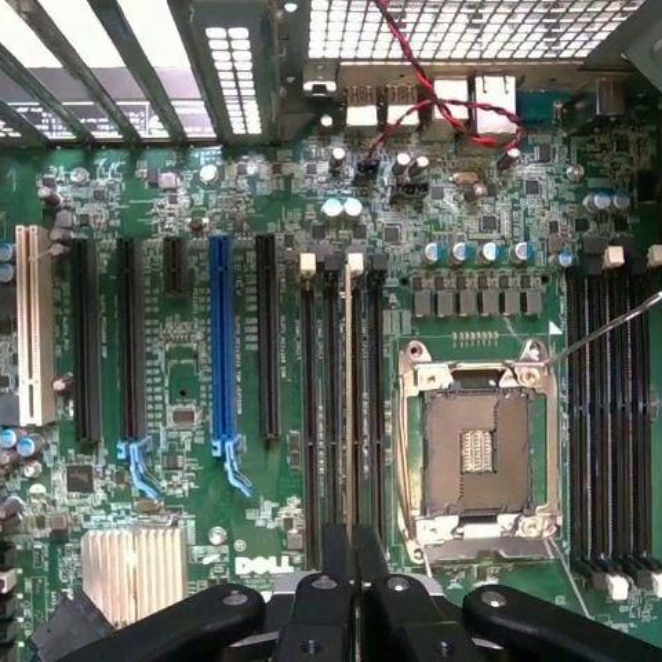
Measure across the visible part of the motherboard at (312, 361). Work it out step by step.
True size ≈ 19.3 cm
Edge pixels: (307, 136), (318, 556)
Size in pixels = √((318 − 307)² + (556 − 136)²) = 420 px
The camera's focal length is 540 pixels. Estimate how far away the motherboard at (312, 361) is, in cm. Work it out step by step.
Depth = focal length × true size / size in pixels = 540 × 19.3 / 420 = 24.8 cm
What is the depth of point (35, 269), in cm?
23.1
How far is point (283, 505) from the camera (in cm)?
25.1
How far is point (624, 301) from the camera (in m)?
0.25
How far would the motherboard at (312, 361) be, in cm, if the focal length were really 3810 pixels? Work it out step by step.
Depth = focal length × true size / size in pixels = 3810 × 19.3 / 420 = 175.1 cm
